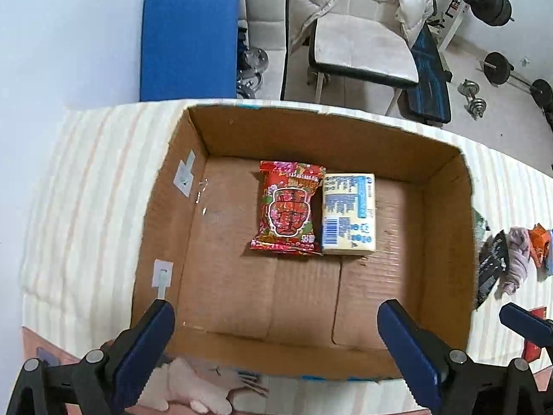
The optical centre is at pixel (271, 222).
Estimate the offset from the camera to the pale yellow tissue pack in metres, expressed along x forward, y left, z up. (0.287, -0.086, 0.009)
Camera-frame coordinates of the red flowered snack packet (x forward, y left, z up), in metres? (0.307, -0.017, 0.017)
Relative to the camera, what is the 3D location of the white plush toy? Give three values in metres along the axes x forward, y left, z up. (0.289, 0.114, -0.230)
